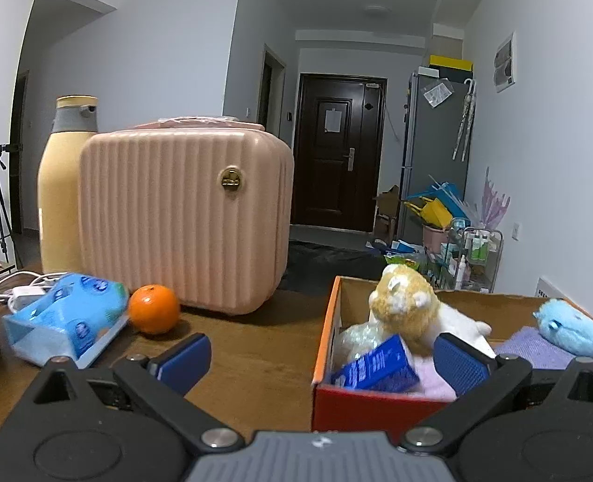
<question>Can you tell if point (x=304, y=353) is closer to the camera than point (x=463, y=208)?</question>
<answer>Yep.</answer>
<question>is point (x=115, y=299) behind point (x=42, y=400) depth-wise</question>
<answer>Yep.</answer>
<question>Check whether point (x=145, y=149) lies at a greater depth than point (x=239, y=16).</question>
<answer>Nope.</answer>
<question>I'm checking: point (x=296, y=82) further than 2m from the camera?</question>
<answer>Yep.</answer>
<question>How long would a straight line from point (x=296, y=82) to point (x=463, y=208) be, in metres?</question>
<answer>Roughly 3.255m.</answer>
